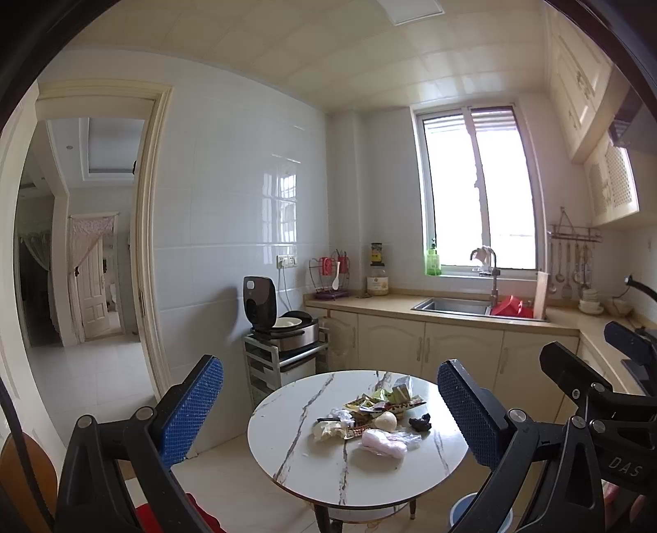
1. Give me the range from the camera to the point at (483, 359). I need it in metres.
1.060
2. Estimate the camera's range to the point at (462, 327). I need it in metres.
1.126
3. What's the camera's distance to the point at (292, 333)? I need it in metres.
1.301
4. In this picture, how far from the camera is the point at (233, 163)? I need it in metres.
1.293
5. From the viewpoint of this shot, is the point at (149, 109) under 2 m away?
Yes.
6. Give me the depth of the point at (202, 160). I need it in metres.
1.151
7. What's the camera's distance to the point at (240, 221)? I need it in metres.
1.362
